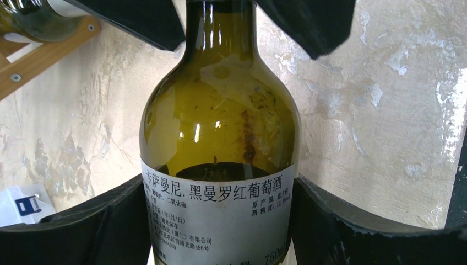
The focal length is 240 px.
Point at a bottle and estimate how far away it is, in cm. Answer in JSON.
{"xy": [221, 131], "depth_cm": 8.1}
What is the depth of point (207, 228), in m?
0.086
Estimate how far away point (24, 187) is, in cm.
35.6
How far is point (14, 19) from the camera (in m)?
0.215
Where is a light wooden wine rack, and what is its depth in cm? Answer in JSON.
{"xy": [18, 72], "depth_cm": 24.2}
